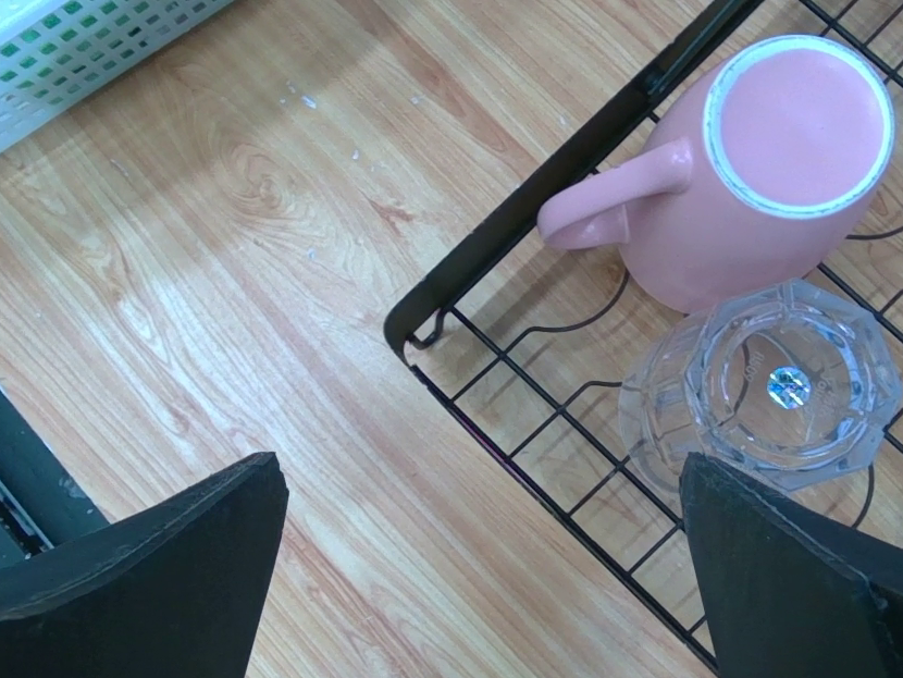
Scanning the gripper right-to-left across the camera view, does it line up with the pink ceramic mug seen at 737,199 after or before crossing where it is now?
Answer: Before.
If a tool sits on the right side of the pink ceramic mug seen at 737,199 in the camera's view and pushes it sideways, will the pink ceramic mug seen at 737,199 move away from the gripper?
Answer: No.
